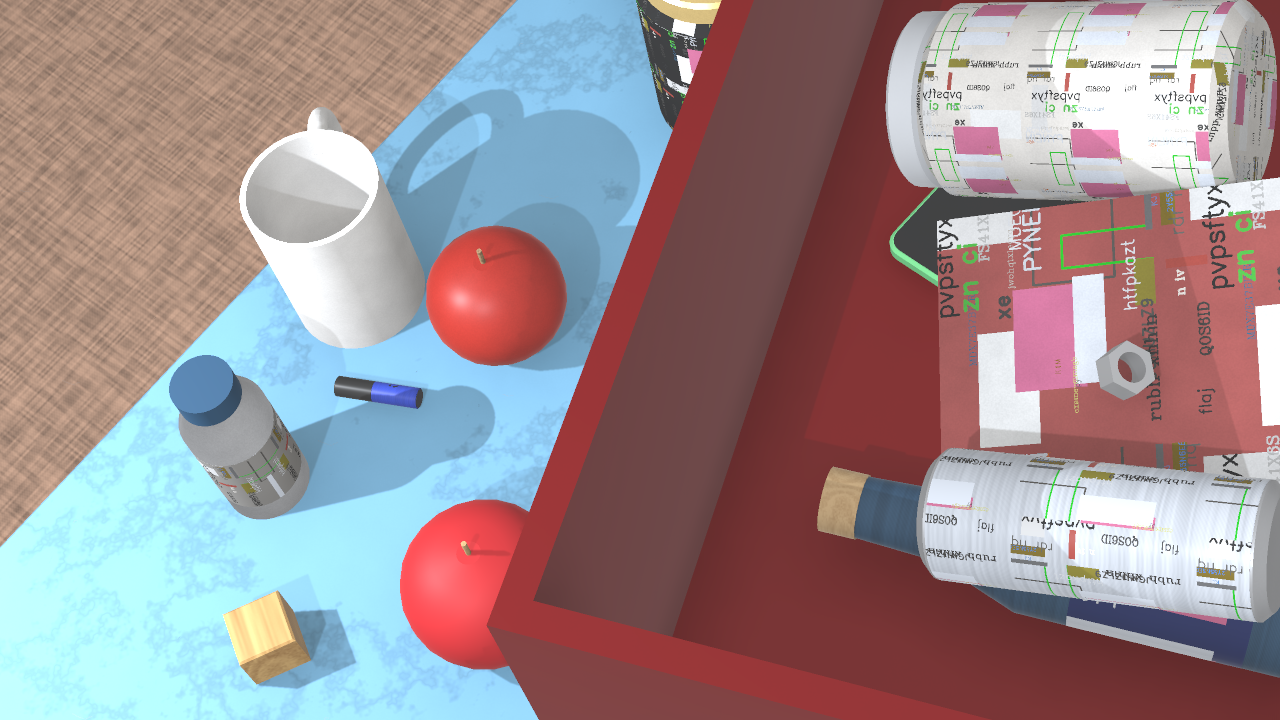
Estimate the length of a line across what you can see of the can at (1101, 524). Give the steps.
Actual span ≈ 5.2 cm
Edges: (1094, 600), (1107, 463)
Apparent span = sqrt((1107 - 1094)^2 + (600 - 463)^2) = 138 px
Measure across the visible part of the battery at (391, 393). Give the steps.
Actual span ≈ 4.6 cm
Edges: (334, 385), (422, 398)
Apparent span = sqrt((422 - 334)^2 + (398 - 385)^2) = 89 px
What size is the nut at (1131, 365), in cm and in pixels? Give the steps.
Actual span ≈ 2.4 cm
Edges: (1101, 388), (1148, 353)
Apparent span = sqrt((1148 - 1101)^2 + (388 - 353)^2) = 59 px
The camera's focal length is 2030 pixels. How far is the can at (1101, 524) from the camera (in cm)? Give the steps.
Depth = focal length * actual span / apparent span = 2030 * 5.2 / 138 = 76.5 cm
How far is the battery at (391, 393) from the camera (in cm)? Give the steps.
Depth = focal length * actual span / apparent span = 2030 * 4.6 / 89 = 104.9 cm
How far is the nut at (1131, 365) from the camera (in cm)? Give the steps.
Depth = focal length * actual span / apparent span = 2030 * 2.4 / 59 = 82.6 cm
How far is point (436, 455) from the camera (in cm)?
99.9
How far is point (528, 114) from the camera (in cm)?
109.2
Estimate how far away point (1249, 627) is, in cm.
84.5
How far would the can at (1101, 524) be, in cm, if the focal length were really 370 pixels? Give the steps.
Depth = focal length * actual span / apparent span = 370 * 5.2 / 138 = 13.9 cm
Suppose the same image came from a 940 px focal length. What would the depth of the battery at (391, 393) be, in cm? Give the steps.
Depth = focal length * actual span / apparent span = 940 * 4.6 / 89 = 48.6 cm
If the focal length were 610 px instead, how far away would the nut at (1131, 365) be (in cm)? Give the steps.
Depth = focal length * actual span / apparent span = 610 * 2.4 / 59 = 24.8 cm
